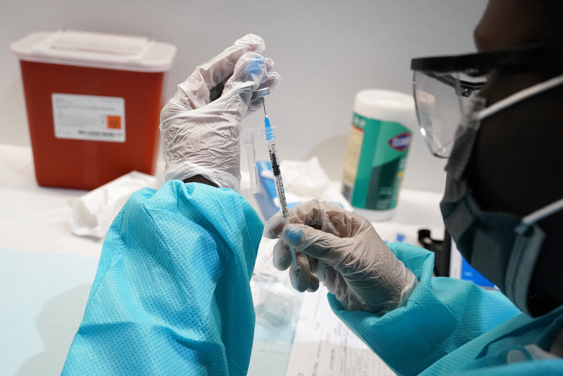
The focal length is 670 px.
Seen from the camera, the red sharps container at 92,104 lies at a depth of 37.9 inches.
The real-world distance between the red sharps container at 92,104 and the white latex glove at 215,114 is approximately 13.8 inches.
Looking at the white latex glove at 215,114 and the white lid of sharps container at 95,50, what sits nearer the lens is the white latex glove.
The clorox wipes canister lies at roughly 39.8 inches from the camera.
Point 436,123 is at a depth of 25.0 inches.
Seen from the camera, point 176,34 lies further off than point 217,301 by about 15.7 inches.
